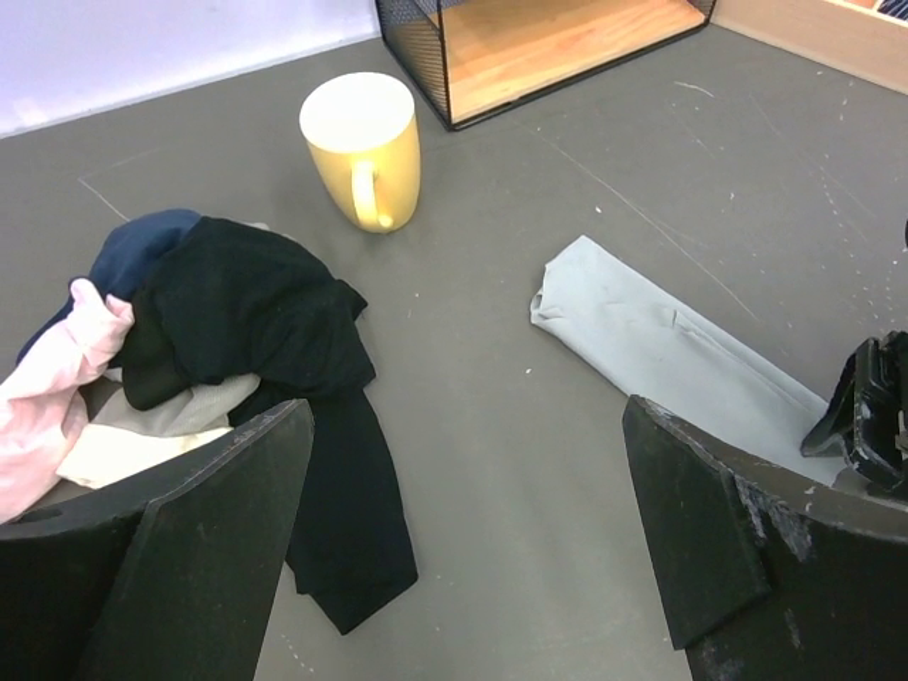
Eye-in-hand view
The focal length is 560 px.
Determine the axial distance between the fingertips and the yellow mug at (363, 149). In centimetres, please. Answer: 25 centimetres or so.
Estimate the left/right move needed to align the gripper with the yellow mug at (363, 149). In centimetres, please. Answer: Best guess: 7 centimetres left.
